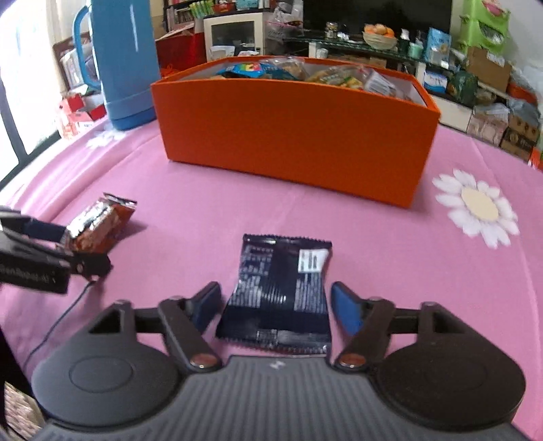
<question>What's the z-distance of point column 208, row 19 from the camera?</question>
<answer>around 51.0 in</answer>
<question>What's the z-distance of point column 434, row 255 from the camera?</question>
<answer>around 7.2 in</answer>
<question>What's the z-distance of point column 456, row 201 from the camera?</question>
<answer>around 9.2 in</answer>
